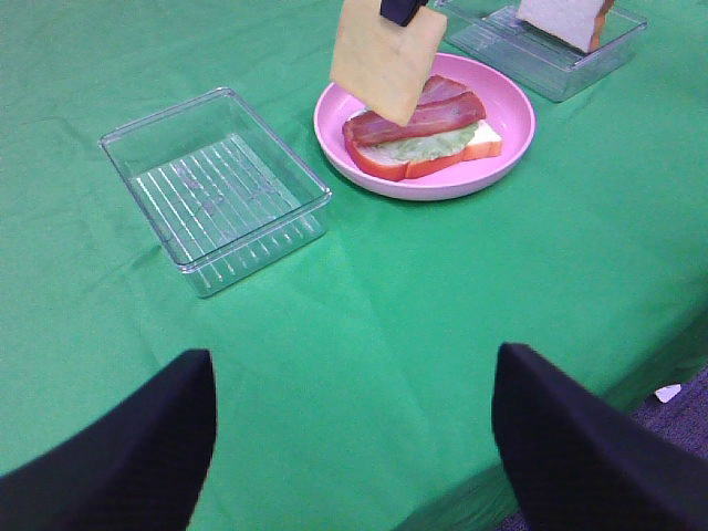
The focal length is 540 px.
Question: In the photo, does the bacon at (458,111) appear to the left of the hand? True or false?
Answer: False.

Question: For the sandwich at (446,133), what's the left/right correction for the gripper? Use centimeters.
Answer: 9.4 centimeters to the right.

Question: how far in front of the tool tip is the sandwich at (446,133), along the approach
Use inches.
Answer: 16.2 inches.

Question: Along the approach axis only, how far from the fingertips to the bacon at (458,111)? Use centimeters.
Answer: 42.9 centimeters.

